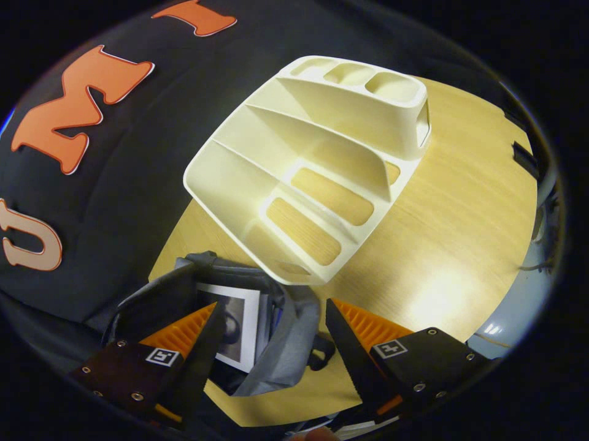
Estimate depth: the spot at pixel (168, 124). (in millimeters)
=> 364
So how far is the spot at pixel (392, 335) from the spot at pixel (413, 274) in millimeters?
=> 185
So how far away from us is the spot at pixel (392, 335) in this picture in millimeters?
=> 80
Relative to the spot at pixel (181, 328), how far back does the spot at pixel (115, 165) sit in millimeters?
=> 226
how much further is the spot at pixel (159, 117) than the spot at pixel (338, 260) from the cam
(in millimeters)
=> 46
what's the real distance the spot at pixel (181, 328) to the spot at pixel (115, 165)
(in millimeters)
=> 495
